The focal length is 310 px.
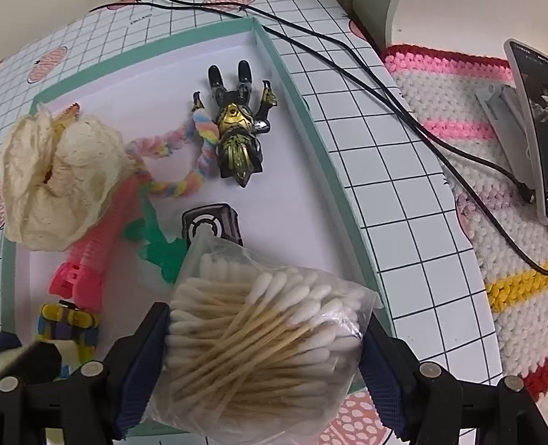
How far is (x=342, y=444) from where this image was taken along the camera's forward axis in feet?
0.453

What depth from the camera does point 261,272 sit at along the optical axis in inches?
4.35

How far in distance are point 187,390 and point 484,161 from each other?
9.51 inches

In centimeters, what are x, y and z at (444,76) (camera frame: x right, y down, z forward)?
(17.0, -14.4, 24.9)

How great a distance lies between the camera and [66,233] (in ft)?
0.482

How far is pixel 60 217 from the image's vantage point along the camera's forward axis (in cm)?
14.9

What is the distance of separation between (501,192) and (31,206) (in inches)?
13.03

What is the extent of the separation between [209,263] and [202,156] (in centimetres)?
9.9

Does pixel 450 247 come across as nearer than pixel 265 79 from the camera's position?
Yes

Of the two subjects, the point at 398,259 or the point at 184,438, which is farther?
the point at 398,259

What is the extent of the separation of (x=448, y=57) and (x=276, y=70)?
18.6 cm

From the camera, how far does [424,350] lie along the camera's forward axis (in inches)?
6.16

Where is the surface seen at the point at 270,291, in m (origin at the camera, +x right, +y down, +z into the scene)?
(-0.001, 0.024, 0.105)

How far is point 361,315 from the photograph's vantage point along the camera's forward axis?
0.331ft

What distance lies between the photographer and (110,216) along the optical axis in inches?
6.86

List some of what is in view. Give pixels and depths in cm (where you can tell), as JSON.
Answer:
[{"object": "rainbow fuzzy cord", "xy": [176, 152]}, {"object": "toy car", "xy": [209, 225]}, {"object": "crocheted mat", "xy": [480, 172], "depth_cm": 20.5}, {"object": "stand", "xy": [507, 128], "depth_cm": 22.0}]

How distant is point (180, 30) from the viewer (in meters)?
0.288

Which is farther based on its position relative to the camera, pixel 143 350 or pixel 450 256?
pixel 450 256
